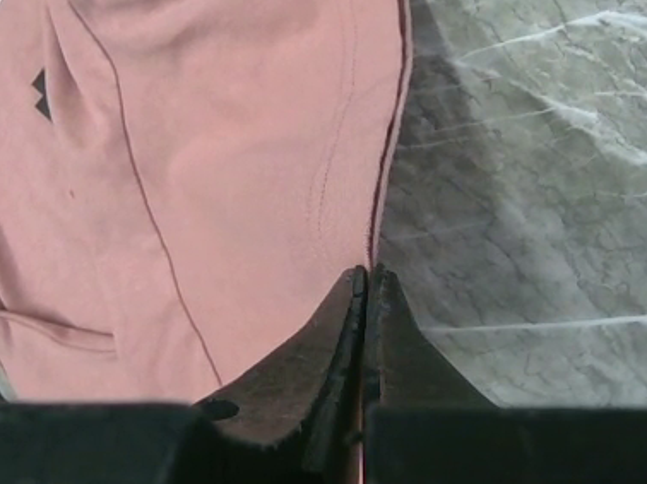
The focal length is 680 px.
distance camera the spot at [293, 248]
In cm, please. 26.4 cm
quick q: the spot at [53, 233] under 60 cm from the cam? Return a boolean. True
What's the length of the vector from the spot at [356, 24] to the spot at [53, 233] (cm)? 19.4 cm
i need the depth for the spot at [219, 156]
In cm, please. 26.8 cm
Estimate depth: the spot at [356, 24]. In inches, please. 8.9 in
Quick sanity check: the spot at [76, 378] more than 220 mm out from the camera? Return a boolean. True
